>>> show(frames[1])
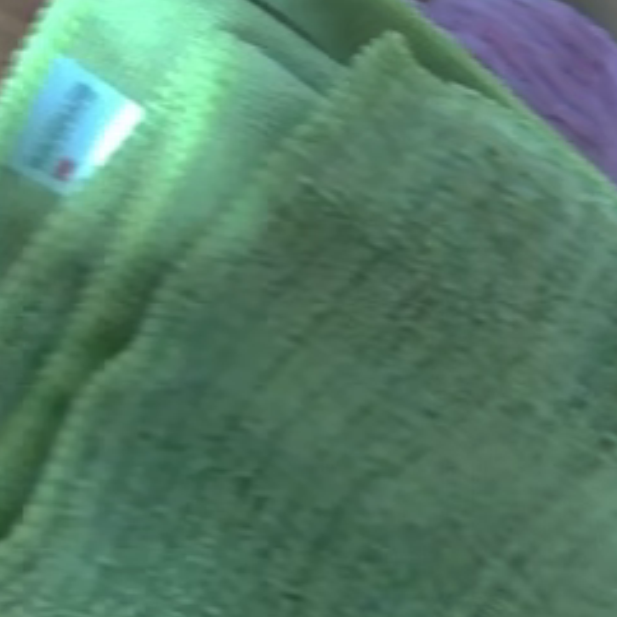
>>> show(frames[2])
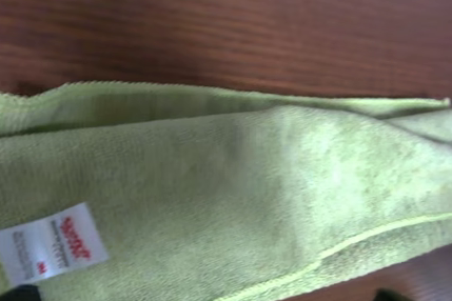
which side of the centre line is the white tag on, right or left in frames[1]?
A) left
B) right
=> A
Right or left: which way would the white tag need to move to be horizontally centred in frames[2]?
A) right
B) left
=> A
